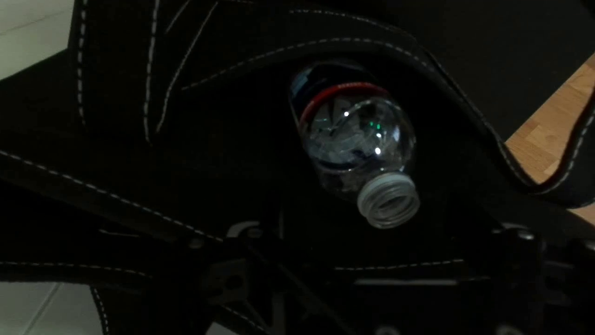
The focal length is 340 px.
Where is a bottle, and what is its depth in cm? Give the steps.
Position in the image: (352, 121)
Opposite edges: (313, 164), (408, 119)
Size in the image = sqrt((408 - 313)^2 + (164 - 119)^2) = 105 px
Real size: about 5.3 cm
Depth = focal length * real size / size in the image = 340 * 5.3 / 105 = 17.2 cm
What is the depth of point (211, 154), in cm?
17.2
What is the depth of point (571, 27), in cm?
37.6
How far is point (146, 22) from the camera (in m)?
0.13
